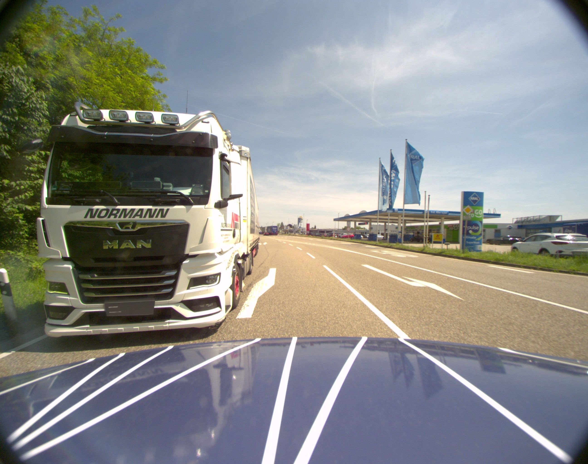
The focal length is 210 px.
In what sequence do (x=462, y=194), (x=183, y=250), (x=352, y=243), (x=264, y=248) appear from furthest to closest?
(x=352, y=243), (x=264, y=248), (x=462, y=194), (x=183, y=250)

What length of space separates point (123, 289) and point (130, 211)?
1.10 m

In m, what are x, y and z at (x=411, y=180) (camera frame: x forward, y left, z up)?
(18.60, -10.51, 4.90)

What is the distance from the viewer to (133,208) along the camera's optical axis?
2.88 meters

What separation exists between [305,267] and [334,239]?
2792 cm

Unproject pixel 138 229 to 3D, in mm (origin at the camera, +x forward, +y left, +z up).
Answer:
(2822, 2140, 64)

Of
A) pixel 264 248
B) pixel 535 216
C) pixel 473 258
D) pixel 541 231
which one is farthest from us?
pixel 535 216

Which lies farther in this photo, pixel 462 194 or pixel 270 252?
pixel 270 252

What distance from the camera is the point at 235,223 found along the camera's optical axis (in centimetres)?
474

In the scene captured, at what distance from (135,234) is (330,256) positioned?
1196 cm

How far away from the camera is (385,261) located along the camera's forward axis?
11147 mm

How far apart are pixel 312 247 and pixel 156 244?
1844 cm

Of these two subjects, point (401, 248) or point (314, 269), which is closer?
point (314, 269)

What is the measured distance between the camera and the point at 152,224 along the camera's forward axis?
2.86 meters

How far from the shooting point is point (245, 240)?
5.81 m

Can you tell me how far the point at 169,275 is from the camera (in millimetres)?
2904

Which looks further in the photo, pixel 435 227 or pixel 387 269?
pixel 435 227

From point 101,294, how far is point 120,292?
37 cm

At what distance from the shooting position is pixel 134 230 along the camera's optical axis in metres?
2.81

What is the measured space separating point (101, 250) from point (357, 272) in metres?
7.69

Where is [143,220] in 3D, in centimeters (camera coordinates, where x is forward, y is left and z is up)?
(288, 212, 19)

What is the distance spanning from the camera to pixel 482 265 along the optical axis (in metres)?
9.81

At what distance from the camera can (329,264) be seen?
10523 millimetres
